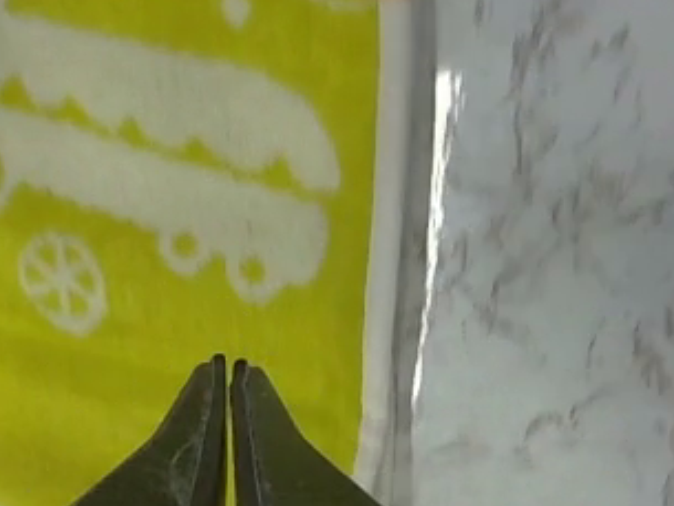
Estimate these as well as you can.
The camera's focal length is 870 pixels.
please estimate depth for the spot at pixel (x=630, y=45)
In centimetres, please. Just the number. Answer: 17.2
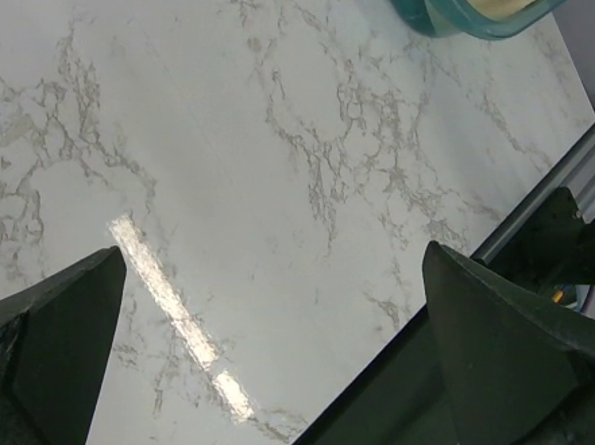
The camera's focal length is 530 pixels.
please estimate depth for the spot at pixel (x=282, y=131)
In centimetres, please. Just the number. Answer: 43.2
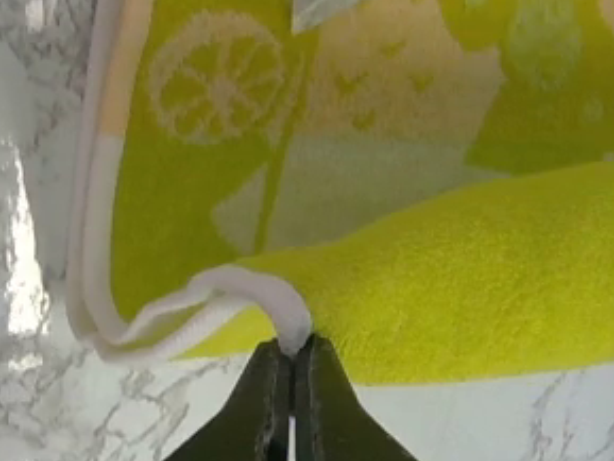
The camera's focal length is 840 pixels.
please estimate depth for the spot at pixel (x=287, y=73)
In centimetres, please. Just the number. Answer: 22.3
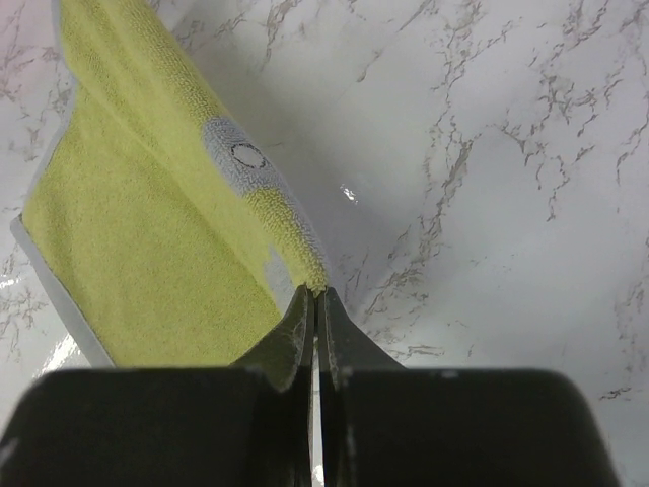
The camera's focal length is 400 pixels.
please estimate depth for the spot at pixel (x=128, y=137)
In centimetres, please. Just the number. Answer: 27.3
